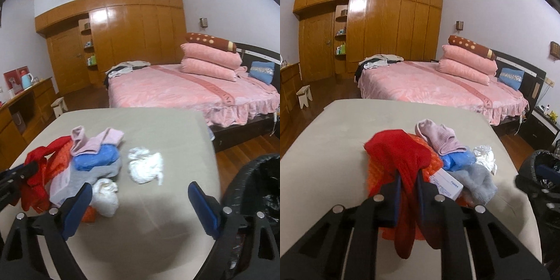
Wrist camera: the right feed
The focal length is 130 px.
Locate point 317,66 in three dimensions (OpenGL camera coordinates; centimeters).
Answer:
(-256.4, 191.5, -221.7)

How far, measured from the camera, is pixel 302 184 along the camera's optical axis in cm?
16.1

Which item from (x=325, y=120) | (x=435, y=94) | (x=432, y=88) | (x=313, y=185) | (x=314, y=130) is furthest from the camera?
(x=432, y=88)

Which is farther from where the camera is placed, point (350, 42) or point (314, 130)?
point (350, 42)

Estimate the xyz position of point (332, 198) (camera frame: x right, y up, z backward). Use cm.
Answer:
(-13.7, -9.4, -16.3)

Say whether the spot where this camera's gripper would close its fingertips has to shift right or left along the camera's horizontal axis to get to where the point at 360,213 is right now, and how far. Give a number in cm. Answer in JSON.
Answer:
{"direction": "left", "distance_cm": 2.1}

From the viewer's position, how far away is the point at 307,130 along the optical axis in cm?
27.5

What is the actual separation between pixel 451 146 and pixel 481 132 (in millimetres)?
233

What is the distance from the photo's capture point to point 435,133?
0.683 feet

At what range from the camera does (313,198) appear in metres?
0.150

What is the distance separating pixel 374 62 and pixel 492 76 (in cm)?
181.2

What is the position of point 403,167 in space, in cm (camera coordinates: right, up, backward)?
(-1.4, -2.4, -11.2)

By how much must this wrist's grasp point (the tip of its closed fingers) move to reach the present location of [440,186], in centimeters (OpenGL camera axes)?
(3.8, -2.3, -3.2)

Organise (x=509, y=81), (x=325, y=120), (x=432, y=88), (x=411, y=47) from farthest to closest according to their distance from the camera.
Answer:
1. (x=411, y=47)
2. (x=509, y=81)
3. (x=432, y=88)
4. (x=325, y=120)

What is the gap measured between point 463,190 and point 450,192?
2.5 centimetres

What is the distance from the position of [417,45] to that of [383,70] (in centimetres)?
252.3

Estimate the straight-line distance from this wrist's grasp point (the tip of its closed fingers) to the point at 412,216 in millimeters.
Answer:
46

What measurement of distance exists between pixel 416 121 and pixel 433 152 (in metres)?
0.199

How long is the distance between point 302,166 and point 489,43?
2.940 m

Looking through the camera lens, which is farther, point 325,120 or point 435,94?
point 435,94

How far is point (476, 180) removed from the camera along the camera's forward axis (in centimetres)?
15.6

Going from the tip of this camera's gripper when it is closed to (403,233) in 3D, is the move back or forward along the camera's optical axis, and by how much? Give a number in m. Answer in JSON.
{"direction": "back", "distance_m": 0.049}

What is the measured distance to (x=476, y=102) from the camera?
0.807 m

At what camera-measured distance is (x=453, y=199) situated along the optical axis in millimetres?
153

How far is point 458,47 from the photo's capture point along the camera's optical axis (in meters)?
1.123

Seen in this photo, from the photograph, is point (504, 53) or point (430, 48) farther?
point (430, 48)

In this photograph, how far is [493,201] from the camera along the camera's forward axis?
201 mm
